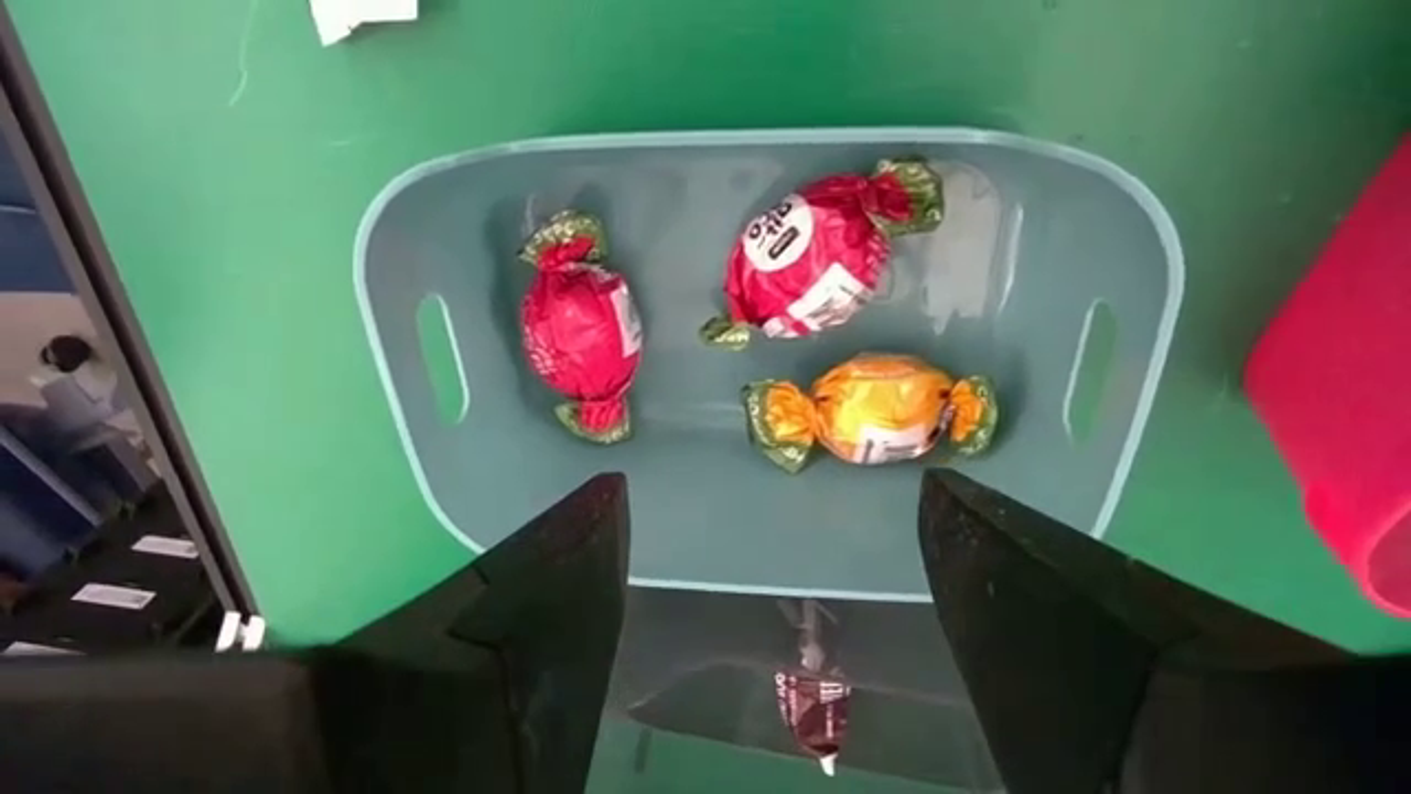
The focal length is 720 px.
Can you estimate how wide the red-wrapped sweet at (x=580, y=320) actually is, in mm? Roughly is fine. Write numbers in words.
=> thirty millimetres
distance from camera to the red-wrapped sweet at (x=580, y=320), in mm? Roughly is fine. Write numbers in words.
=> one hundred eighty-two millimetres
